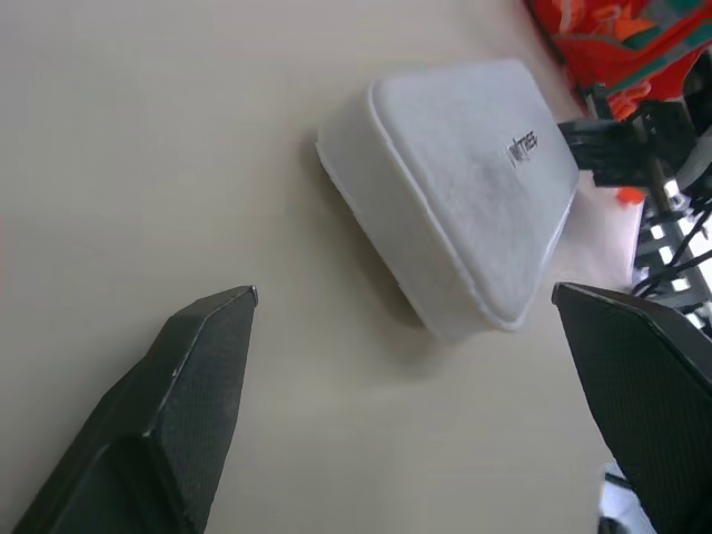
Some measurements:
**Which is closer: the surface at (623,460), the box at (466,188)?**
The surface at (623,460)

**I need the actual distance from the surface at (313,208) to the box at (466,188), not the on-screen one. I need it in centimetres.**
4.6 cm

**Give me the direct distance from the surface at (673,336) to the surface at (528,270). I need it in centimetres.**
7.2 cm

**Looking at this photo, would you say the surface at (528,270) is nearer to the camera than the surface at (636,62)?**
Yes

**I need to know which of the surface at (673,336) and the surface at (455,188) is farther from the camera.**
The surface at (455,188)

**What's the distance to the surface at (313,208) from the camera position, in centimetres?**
13.5 cm

